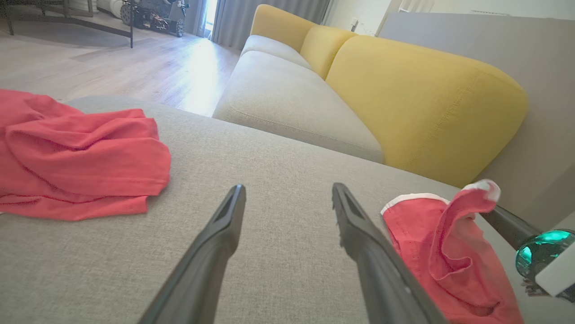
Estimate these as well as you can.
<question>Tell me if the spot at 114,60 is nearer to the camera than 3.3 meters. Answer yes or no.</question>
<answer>Yes</answer>
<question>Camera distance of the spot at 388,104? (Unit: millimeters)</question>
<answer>832 millimeters</answer>
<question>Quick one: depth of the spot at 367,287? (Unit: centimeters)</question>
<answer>6.8 centimeters</answer>
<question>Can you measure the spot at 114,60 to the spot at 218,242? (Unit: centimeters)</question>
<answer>195.7 centimeters</answer>
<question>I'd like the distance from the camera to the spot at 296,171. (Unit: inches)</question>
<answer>13.7 inches</answer>
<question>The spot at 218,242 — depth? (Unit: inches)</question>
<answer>2.9 inches</answer>
